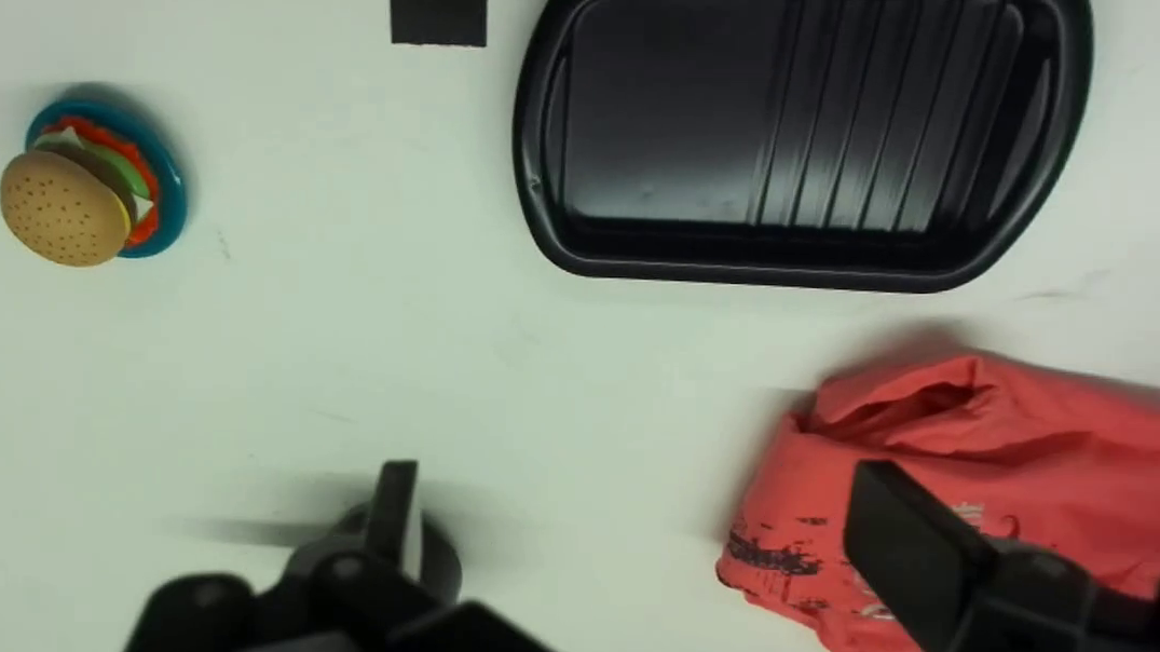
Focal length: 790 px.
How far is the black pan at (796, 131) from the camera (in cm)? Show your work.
Real span ≈ 26.2 cm
Edge pixels: (513, 146), (1070, 146)
Apparent span = 1070 - 513 = 557 px
Depth = focal length * real span / apparent span = 790 * 26.2 / 557 = 37.2 cm
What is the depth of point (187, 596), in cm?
10.6
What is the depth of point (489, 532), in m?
0.596
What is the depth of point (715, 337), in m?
0.481
